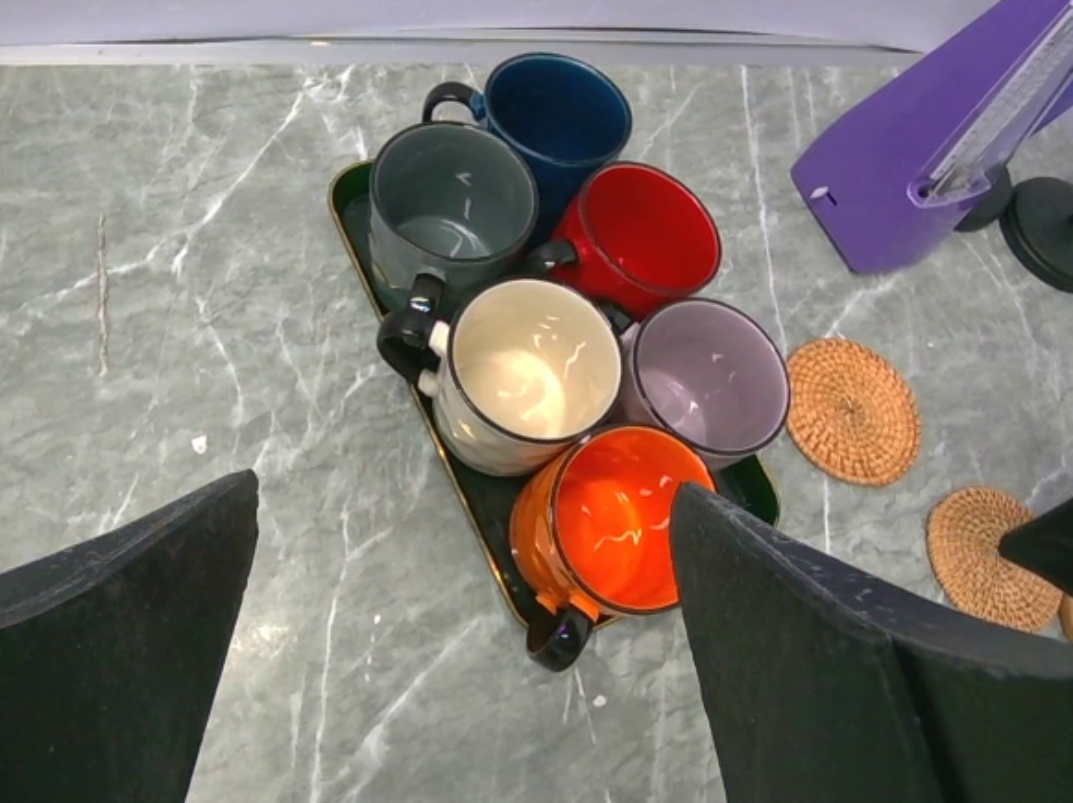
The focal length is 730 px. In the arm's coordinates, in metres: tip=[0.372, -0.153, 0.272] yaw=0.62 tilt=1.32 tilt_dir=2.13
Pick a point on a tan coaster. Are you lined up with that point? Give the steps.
Tan coaster: pixel (852, 414)
Going straight down, the gripper lands at: (366, 643)
Gap right in the picture ~ 0.312 m
Gap up in the picture ~ 0.160 m
Picture right, in the arm's axes = (cos(yaw), sin(yaw)) = (cos(0.62), sin(0.62)) = (0.814, 0.581)
Picture up, in the arm's axes = (-sin(yaw), cos(yaw)) = (-0.581, 0.814)
Move = gap right * picture right + gap up * picture up = 0.312 * (0.814, 0.581) + 0.160 * (-0.581, 0.814) = (0.161, 0.312) m
Goal = tip + move = (0.372, -0.153) + (0.161, 0.312) = (0.533, 0.159) m
Distance to move = sqrt(0.161**2 + 0.312**2) = 0.351 m
Lined up (within 0.02 m)? 0.351 >= 0.02, so no
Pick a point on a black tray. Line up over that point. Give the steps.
Black tray: pixel (486, 497)
Going straight down, the gripper lands at: (366, 643)
Gap right in the picture ~ 0.059 m
Gap up in the picture ~ 0.081 m
Picture right, in the arm's axes = (cos(yaw), sin(yaw)) = (cos(0.62), sin(0.62)) = (0.814, 0.581)
Picture up, in the arm's axes = (-sin(yaw), cos(yaw)) = (-0.581, 0.814)
Move = gap right * picture right + gap up * picture up = 0.059 * (0.814, 0.581) + 0.081 * (-0.581, 0.814) = (0.001, 0.100) m
Goal = tip + move = (0.372, -0.153) + (0.001, 0.100) = (0.373, -0.053) m
Distance to move = sqrt(0.001**2 + 0.100**2) = 0.100 m
Lined up already (within 0.02 m)? 0.100 >= 0.02, so no
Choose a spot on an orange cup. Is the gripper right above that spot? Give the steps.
Orange cup: pixel (590, 523)
Going straight down, the gripper lands at: (366, 643)
Gap right in the picture ~ 0.116 m
Gap up in the picture ~ 0.067 m
Picture right, in the arm's axes = (cos(yaw), sin(yaw)) = (cos(0.62), sin(0.62)) = (0.814, 0.581)
Picture up, in the arm's axes = (-sin(yaw), cos(yaw)) = (-0.581, 0.814)
Move = gap right * picture right + gap up * picture up = 0.116 * (0.814, 0.581) + 0.067 * (-0.581, 0.814) = (0.055, 0.122) m
Goal = tip + move = (0.372, -0.153) + (0.055, 0.122) = (0.427, -0.031) m
Distance to move = sqrt(0.055**2 + 0.122**2) = 0.134 m
Lined up (within 0.02 m)? 0.134 >= 0.02, so no
